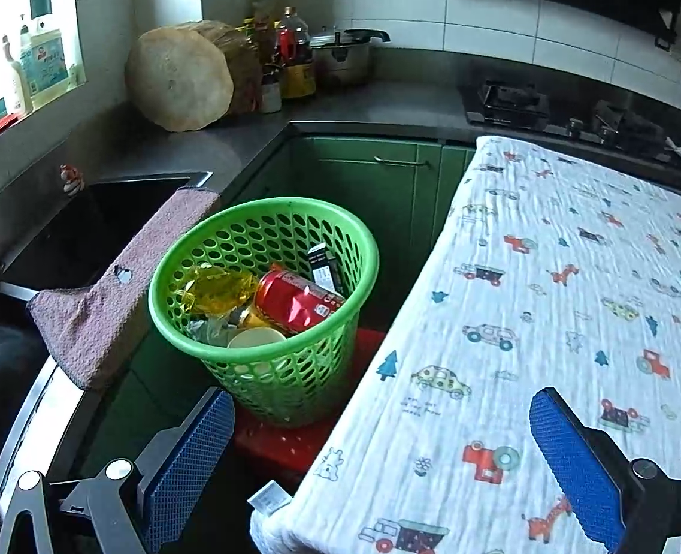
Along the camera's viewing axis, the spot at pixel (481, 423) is 265 millimetres out.
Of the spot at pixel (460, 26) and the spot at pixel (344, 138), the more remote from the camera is the spot at pixel (460, 26).
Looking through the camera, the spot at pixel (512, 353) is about 313 millimetres away.
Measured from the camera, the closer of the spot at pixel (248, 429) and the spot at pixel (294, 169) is the spot at pixel (248, 429).
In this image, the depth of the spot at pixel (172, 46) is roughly 719 millimetres.
